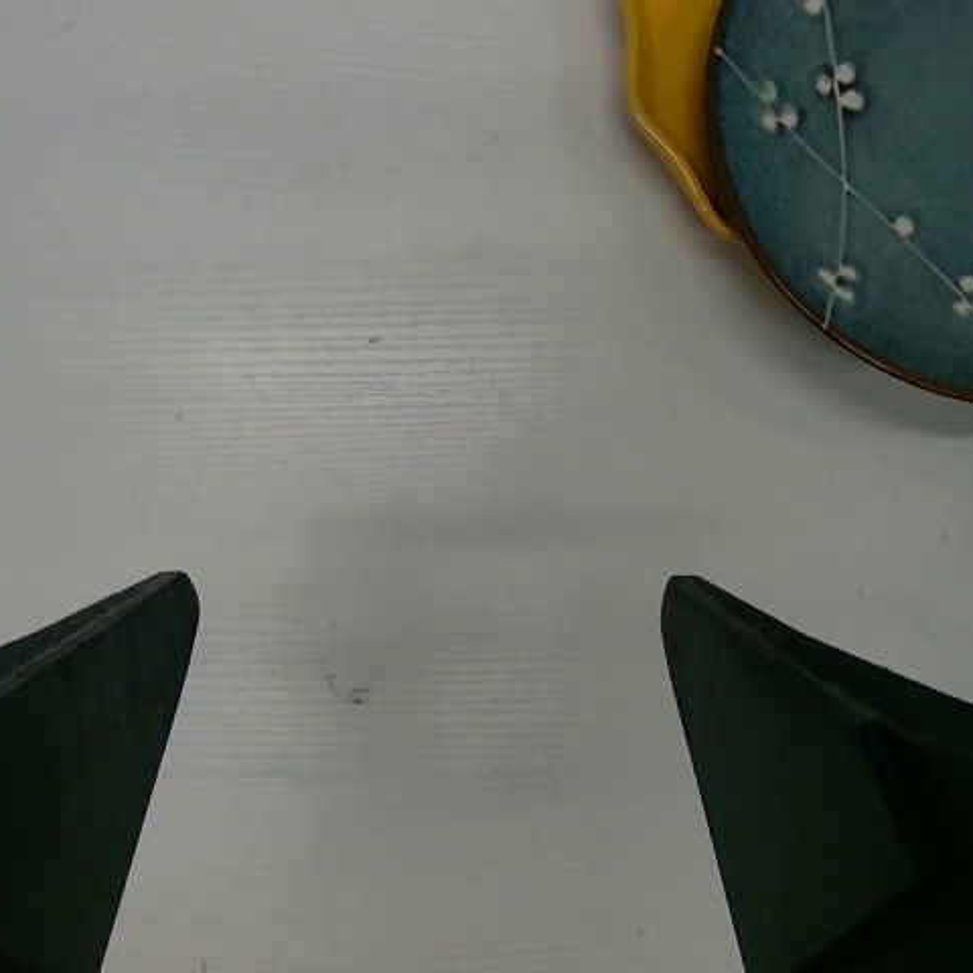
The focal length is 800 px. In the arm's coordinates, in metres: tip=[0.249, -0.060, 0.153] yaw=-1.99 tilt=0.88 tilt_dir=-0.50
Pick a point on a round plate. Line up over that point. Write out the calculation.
Round plate: pixel (919, 146)
Spot straight below the gripper: (407, 544)
Gap right in the picture ≈ 0.177 m
Gap up in the picture ≈ 0.139 m
Picture right, in the arm's axes = (cos(yaw), sin(yaw)) = (cos(-1.99), sin(-1.99)) = (-0.407, -0.913)
Picture up, in the arm's axes = (-sin(yaw), cos(yaw)) = (0.913, -0.407)
Move = gap right · picture right + gap up · picture up = 0.177 · (-0.407, -0.913) + 0.139 · (0.913, -0.407) = (0.055, -0.218) m
New position = tip + move = (0.249, -0.060) + (0.055, -0.218) = (0.304, -0.278) m
Distance to move = √(0.055² + (-0.218)²) = 0.225 m
Lined up already (within 0.02 m)? 0.225 ≥ 0.02, so no
